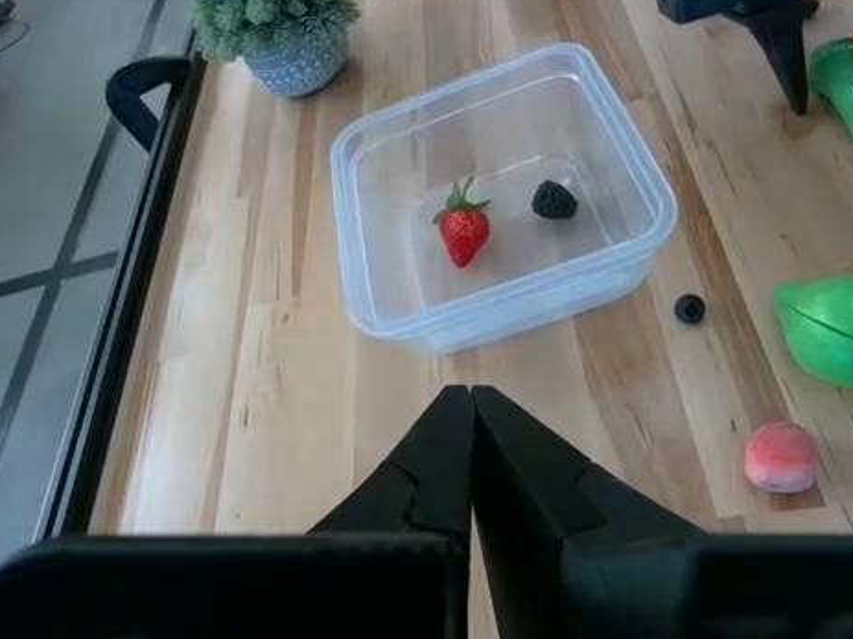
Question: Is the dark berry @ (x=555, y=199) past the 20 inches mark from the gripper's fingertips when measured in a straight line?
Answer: No

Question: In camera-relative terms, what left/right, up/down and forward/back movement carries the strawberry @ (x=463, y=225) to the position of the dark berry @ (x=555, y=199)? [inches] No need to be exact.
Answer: right 2, up 1, forward 0

